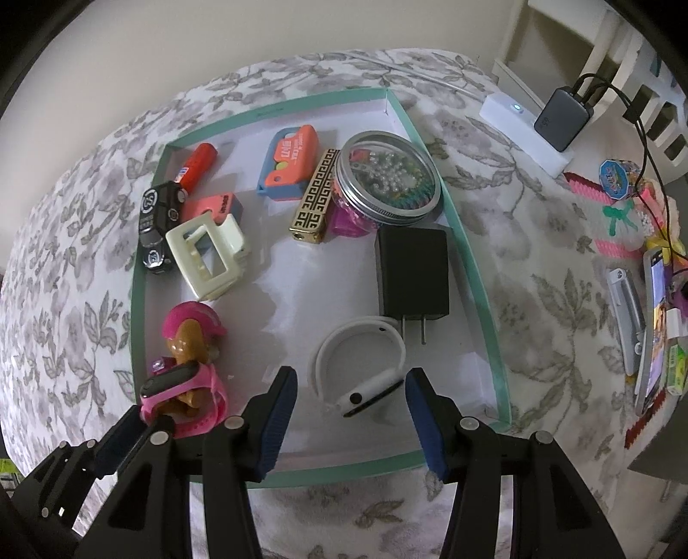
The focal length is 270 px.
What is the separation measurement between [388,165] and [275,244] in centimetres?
9.4

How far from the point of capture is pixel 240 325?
0.548 ft

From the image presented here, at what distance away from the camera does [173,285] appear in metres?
0.177

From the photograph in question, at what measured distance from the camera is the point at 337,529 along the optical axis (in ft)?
0.430

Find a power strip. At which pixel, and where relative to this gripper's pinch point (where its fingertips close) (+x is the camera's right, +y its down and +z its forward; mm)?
(527, 129), offset (188, -220, 57)

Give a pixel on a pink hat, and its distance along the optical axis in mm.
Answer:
(190,310), 136 mm

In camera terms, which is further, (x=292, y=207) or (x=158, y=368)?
(x=292, y=207)

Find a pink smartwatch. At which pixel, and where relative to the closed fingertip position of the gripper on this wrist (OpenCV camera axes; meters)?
[179,388], offset (-0.093, 0.010, -0.012)

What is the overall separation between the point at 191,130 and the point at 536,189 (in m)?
0.388

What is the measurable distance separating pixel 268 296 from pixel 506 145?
0.913ft

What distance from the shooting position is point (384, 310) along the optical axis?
141 mm

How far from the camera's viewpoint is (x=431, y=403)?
3.32 inches

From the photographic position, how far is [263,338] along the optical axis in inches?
6.48

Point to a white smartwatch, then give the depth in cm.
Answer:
(359, 366), 15.8 cm

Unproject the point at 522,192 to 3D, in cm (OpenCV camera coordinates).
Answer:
(16.1, -10.2, 19.2)

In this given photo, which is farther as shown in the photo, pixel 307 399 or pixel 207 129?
pixel 207 129

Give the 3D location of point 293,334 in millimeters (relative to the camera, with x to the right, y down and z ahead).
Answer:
(-35, 20, 165)

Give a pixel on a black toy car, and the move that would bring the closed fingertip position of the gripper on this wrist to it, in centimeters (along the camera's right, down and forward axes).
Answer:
(157, 228), offset (-13.6, -8.9, 1.7)

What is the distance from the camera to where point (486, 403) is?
147mm

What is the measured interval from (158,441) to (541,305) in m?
0.239

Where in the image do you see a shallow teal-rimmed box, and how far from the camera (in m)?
(473,267), 0.145 m

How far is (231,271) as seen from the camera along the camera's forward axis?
155mm

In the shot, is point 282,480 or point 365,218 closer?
point 282,480
